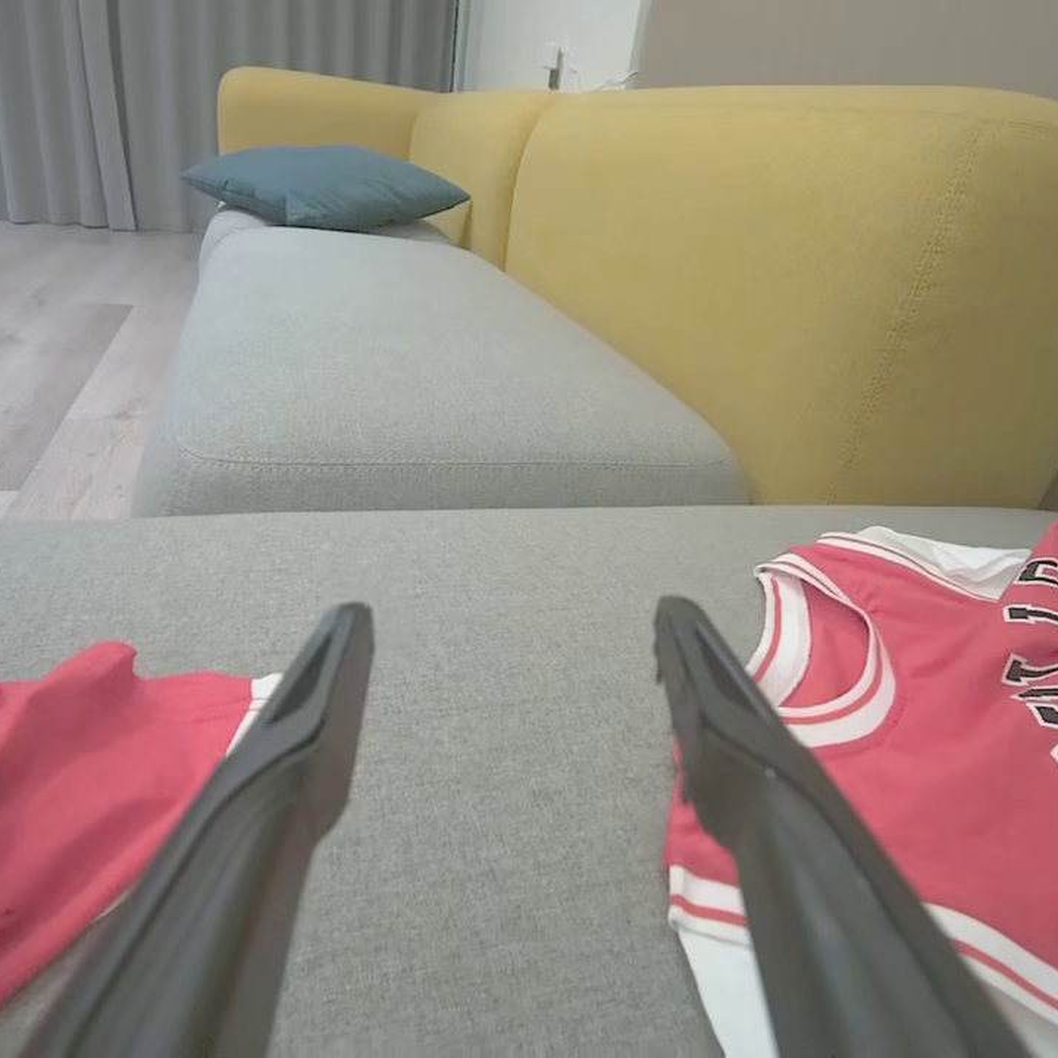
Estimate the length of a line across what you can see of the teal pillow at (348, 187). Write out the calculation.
True size ~ 59.2 cm
Endpoints: (196, 187), (457, 187)
Apparent size = 457 - 196 = 261 px
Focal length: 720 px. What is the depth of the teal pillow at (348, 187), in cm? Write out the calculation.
Distance = focal length * true size / apparent size = 720 * 59.2 / 261 = 163.3 cm
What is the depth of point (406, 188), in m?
1.578
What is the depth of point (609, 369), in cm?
83.5
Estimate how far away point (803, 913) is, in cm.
6.3
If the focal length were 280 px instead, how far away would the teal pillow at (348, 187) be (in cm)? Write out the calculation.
Distance = focal length * true size / apparent size = 280 * 59.2 / 261 = 63.5 cm
